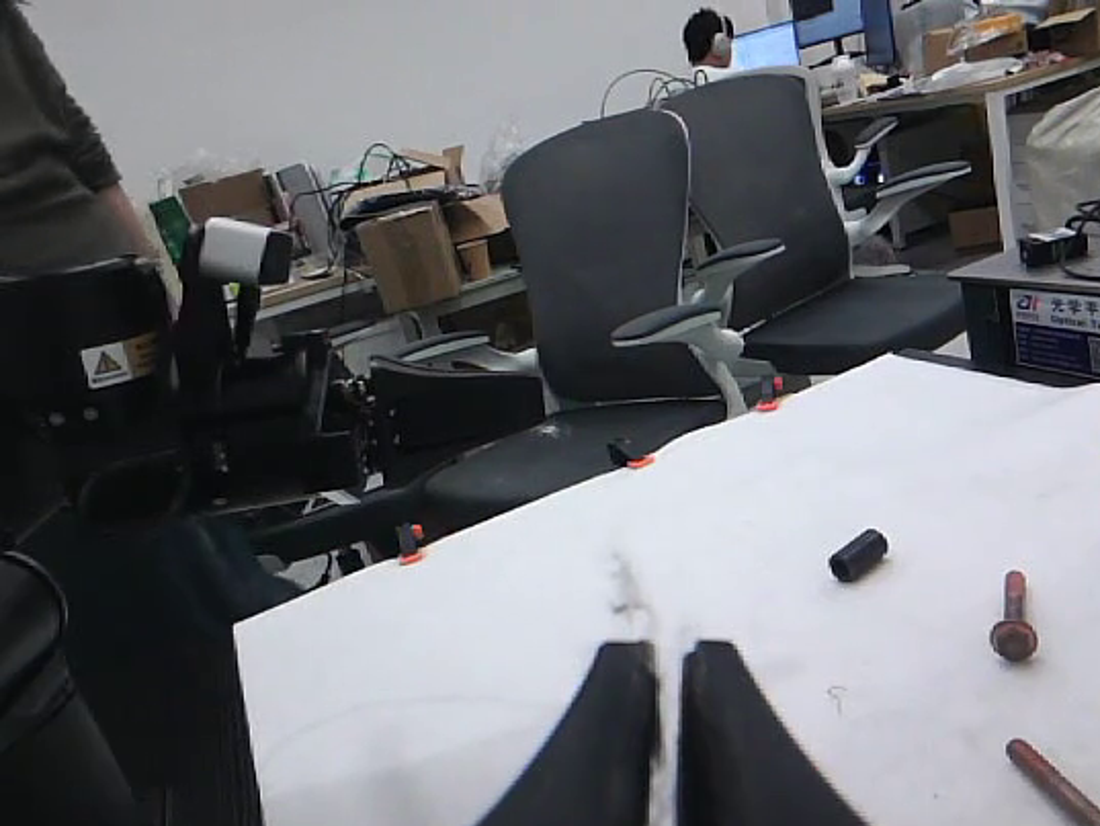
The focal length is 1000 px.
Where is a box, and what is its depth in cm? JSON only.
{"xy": [406, 244], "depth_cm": 226.6}
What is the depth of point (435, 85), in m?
3.620
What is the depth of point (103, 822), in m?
0.449
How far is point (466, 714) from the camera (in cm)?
53.8
